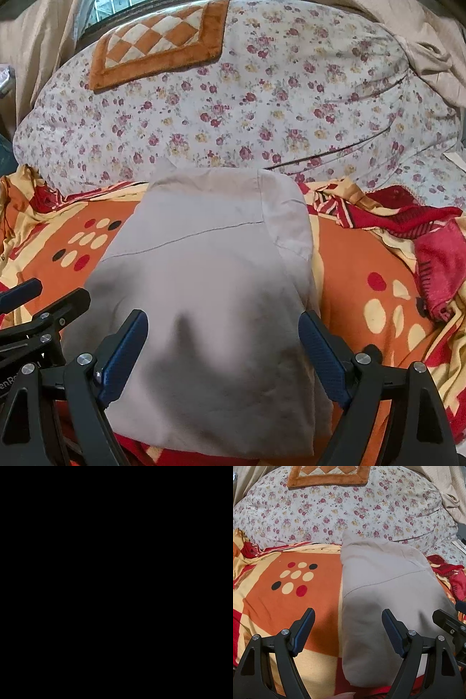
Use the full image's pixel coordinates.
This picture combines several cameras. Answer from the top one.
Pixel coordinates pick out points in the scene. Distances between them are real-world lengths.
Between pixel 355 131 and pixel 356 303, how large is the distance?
0.39 m

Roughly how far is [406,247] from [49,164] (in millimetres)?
954

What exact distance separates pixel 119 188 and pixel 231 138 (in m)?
0.30

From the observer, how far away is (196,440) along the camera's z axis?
8.3cm

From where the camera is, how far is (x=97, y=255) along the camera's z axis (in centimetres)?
29.4

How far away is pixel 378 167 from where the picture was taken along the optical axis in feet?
1.34

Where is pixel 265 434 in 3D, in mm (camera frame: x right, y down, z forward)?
(21, 112, 85)

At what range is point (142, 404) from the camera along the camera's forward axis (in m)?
0.10

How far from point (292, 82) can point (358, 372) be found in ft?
1.80

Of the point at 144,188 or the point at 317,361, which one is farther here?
the point at 144,188

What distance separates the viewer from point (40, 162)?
0.54 meters

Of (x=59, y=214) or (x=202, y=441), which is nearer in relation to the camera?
(x=202, y=441)

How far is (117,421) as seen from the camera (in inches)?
3.58

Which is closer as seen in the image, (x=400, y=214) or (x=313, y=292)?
(x=313, y=292)

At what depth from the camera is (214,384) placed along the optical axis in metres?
0.11

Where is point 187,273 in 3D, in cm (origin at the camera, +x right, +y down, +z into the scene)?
(-3.5, 3.2, 16.9)

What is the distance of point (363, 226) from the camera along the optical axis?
315mm

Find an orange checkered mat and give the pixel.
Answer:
(153, 46)

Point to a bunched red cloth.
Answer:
(440, 258)
